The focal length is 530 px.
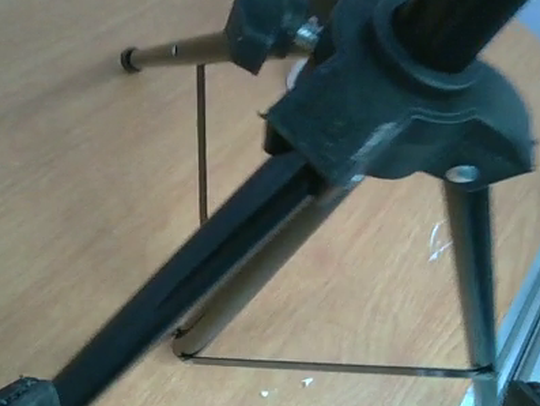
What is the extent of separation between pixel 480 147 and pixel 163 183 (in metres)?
0.27

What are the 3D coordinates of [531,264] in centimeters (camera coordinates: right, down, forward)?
(22.8, 5.4, 45.9)

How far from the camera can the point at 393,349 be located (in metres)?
0.37

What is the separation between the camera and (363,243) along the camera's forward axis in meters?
0.41

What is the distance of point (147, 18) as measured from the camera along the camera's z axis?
0.44 meters

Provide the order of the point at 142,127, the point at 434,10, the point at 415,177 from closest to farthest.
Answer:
the point at 434,10 → the point at 142,127 → the point at 415,177

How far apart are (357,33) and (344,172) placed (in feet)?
0.11

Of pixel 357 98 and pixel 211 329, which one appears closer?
pixel 357 98

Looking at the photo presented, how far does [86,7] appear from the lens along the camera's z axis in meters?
0.43

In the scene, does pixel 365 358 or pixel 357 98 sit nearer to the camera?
pixel 357 98

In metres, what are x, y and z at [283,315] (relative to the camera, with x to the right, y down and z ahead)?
(0.009, 0.075, 0.354)

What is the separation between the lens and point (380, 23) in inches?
4.66

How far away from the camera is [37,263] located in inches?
12.44

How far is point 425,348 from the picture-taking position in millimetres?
380

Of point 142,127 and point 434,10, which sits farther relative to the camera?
point 142,127

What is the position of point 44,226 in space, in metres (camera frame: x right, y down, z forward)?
(-0.139, 0.015, 0.329)

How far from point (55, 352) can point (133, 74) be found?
0.21m

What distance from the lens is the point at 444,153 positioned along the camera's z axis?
0.13 meters

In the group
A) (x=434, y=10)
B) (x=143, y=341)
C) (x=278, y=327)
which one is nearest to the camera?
(x=434, y=10)

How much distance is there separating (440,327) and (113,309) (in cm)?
23.5

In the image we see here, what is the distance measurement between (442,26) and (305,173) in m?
0.04

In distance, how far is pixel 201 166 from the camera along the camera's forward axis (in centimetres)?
38.7

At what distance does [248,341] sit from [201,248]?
222 millimetres
